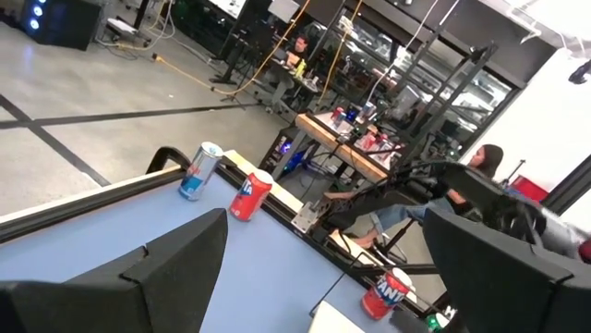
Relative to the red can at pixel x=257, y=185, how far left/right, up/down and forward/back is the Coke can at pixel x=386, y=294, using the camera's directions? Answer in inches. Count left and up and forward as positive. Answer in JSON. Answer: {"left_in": -11.8, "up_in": -9.8, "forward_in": -1.2}
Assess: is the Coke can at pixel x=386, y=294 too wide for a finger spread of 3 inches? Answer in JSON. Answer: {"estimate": false}
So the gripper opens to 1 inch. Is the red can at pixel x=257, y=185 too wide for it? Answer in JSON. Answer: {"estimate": true}
